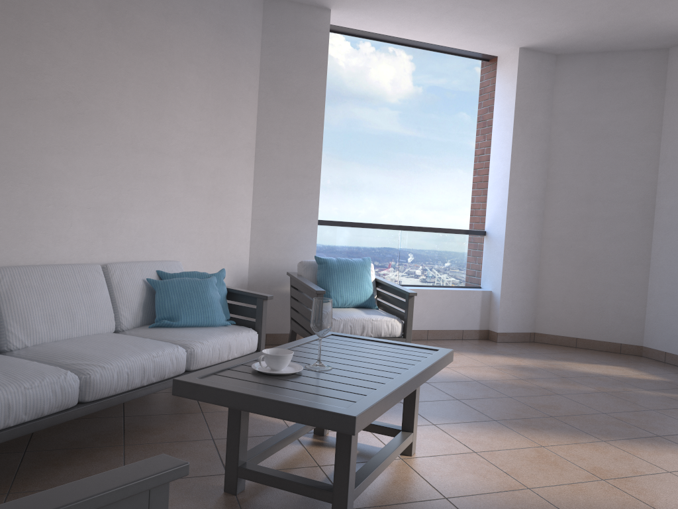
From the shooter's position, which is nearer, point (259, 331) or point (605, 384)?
point (259, 331)

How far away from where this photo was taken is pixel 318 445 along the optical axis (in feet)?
9.24

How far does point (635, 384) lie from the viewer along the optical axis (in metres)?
4.45

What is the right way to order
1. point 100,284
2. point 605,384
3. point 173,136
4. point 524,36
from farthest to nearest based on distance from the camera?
point 524,36 → point 605,384 → point 173,136 → point 100,284

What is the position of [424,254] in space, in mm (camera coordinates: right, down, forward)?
(854, 3, 5895)

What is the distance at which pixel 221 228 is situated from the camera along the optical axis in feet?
14.9

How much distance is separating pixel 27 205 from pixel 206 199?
1.48 m

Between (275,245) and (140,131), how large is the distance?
1642 millimetres

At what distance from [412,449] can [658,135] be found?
4.34m

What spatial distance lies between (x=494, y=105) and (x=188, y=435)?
4.65m

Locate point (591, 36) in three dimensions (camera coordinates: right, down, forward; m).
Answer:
(2.27, -1.96, 5.28)

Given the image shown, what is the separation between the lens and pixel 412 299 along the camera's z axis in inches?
174

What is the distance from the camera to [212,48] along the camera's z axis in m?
4.28

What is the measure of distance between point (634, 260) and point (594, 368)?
4.29ft

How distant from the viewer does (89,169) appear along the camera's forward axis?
3.36m

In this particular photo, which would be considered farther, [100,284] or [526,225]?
[526,225]

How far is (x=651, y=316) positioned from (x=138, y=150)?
187 inches

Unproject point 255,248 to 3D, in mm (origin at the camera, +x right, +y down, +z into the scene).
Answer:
(-705, -53, 4942)

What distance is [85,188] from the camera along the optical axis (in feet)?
11.0

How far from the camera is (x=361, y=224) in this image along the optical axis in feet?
18.4

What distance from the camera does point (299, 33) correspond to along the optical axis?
4.95 meters

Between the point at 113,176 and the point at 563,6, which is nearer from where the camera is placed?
the point at 113,176

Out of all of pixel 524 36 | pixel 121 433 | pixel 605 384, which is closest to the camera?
pixel 121 433
